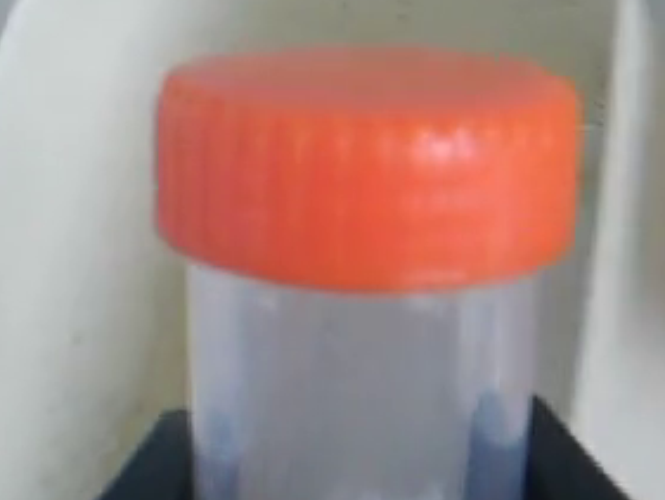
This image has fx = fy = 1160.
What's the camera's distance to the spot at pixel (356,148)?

0.075 m

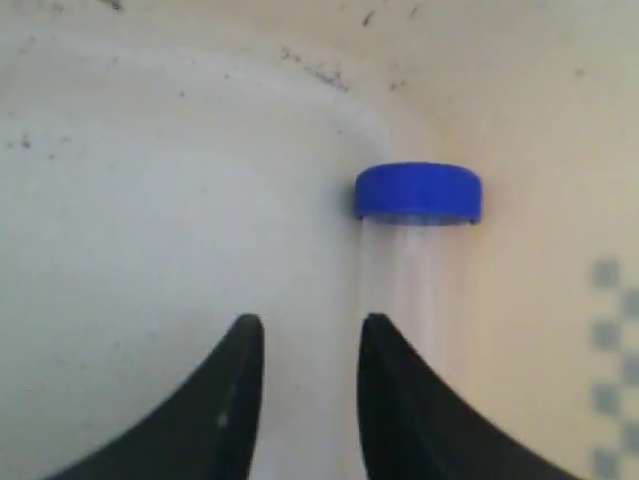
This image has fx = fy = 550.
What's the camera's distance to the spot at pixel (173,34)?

0.142 m

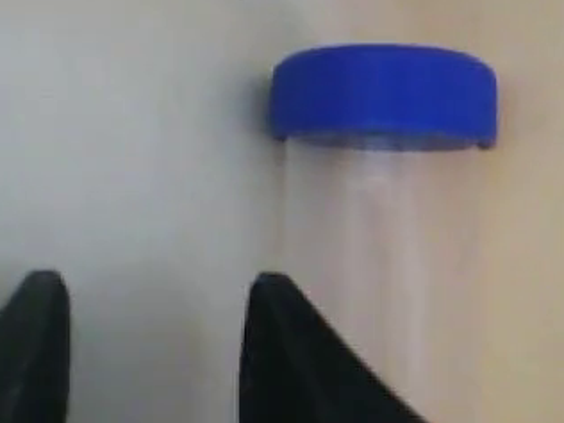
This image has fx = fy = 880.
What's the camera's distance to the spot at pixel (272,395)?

0.103 m

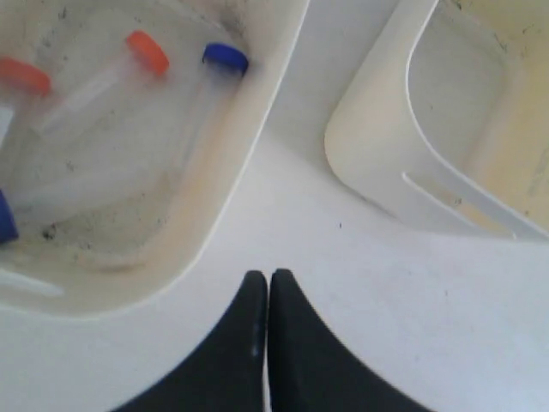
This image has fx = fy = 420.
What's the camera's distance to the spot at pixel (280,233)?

0.335 m

